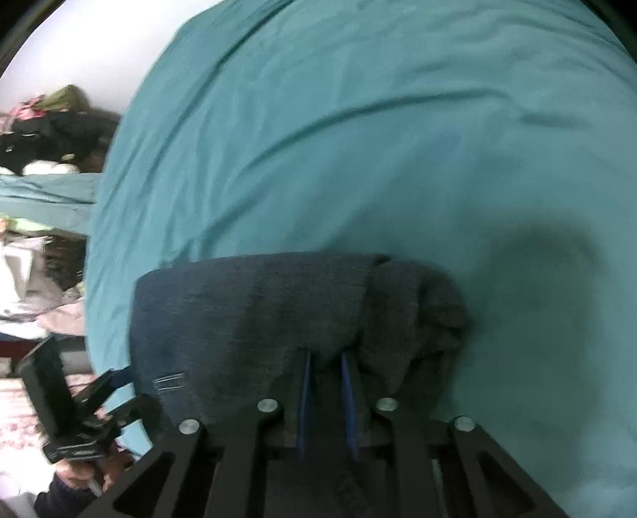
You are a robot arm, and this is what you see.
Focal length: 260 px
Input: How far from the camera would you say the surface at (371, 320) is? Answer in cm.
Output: 10.4 centimeters
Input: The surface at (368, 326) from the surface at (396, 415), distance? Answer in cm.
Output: 4.1 centimeters
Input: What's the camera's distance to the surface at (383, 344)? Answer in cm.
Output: 10.0 centimeters
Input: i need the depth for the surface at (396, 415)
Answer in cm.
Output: 7.1 centimeters
